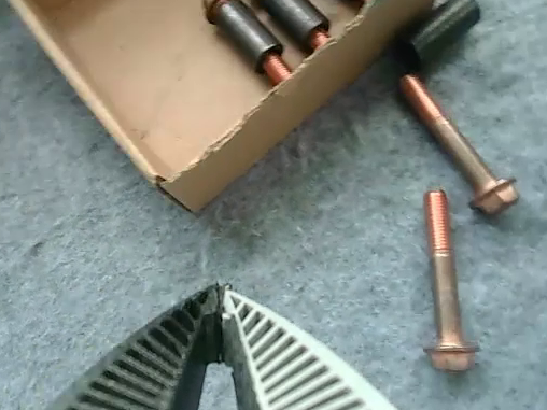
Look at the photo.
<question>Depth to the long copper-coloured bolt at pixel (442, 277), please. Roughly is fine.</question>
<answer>20 cm.</answer>
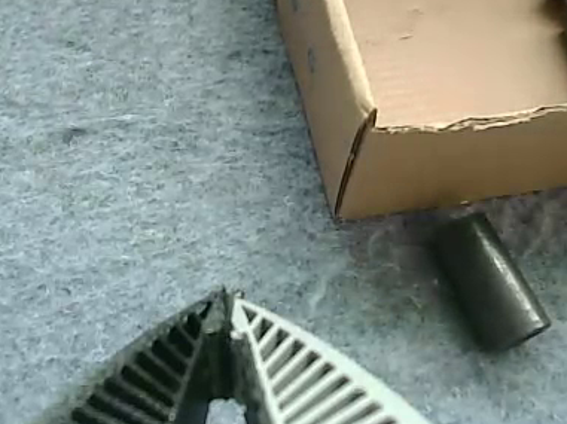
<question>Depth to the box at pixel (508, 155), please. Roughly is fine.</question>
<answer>17 cm.</answer>
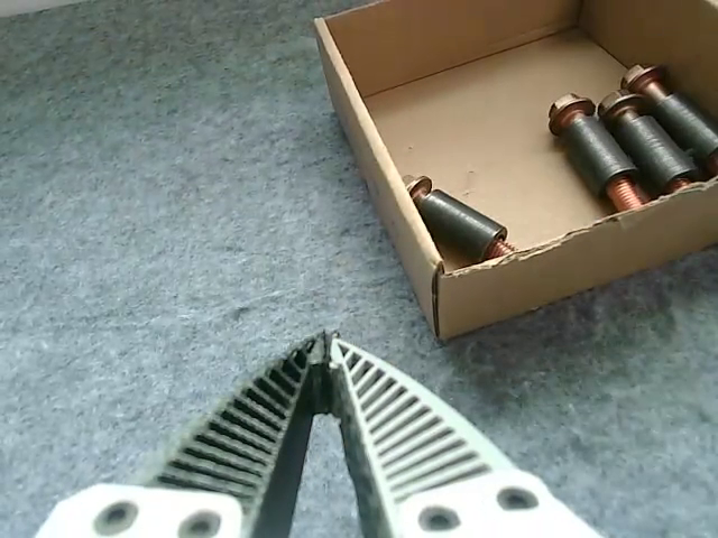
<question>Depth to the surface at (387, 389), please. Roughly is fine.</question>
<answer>11 cm.</answer>
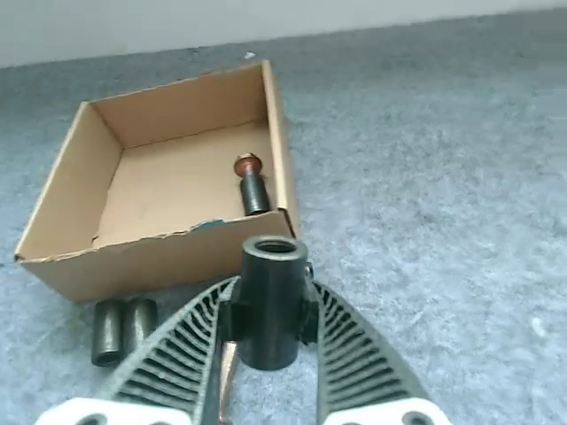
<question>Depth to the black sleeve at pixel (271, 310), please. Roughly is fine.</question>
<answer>10 cm.</answer>
